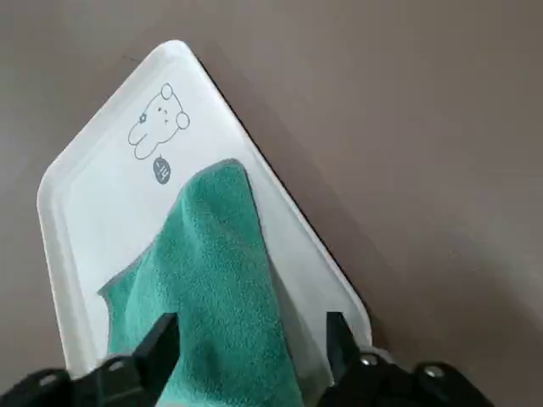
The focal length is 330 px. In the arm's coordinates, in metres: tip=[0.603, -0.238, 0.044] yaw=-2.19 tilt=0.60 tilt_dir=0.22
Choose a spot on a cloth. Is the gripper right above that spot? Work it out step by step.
Cloth: at (211, 288)
Spot straight below the gripper: (264, 318)
Error right in the picture ≈ -0.028 m
Error up in the picture ≈ 0.014 m
Picture right, in the arm's axes = (cos(yaw), sin(yaw)) = (cos(-2.19), sin(-2.19)) = (-0.580, -0.814)
Picture up, in the arm's axes = (-sin(yaw), cos(yaw)) = (0.814, -0.580)
Move = error right × picture right + error up × picture up = -0.028 × (-0.580, -0.814) + 0.014 × (0.814, -0.580) = (0.028, 0.015) m
Target = tip + move = (0.603, -0.238) + (0.028, 0.015) = (0.631, -0.223) m
Distance to move = √(0.028² + 0.015²) = 0.032 m
Lined up (within 0.02 m)? 0.032 ≥ 0.02, so no
